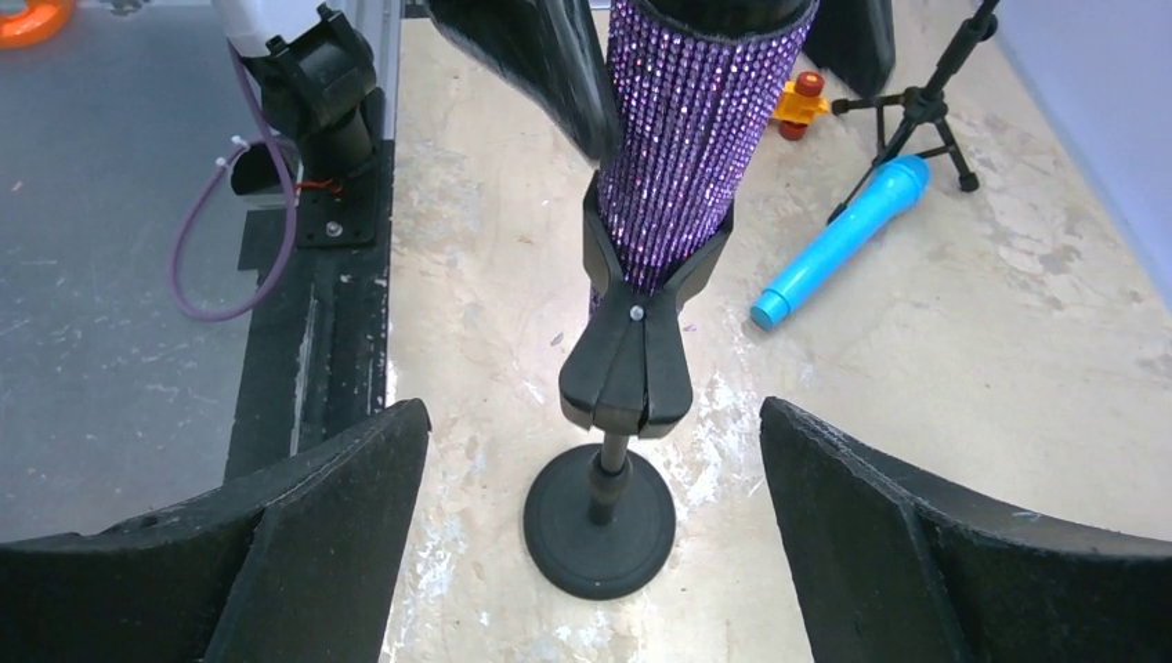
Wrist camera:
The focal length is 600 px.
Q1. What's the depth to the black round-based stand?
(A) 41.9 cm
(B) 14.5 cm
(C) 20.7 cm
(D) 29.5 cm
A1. A

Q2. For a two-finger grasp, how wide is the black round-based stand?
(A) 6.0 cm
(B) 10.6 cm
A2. B

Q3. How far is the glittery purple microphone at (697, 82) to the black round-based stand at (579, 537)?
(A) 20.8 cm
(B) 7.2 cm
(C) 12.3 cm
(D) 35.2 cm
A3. D

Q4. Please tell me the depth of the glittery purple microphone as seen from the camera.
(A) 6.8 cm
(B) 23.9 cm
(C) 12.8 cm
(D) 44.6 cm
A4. C

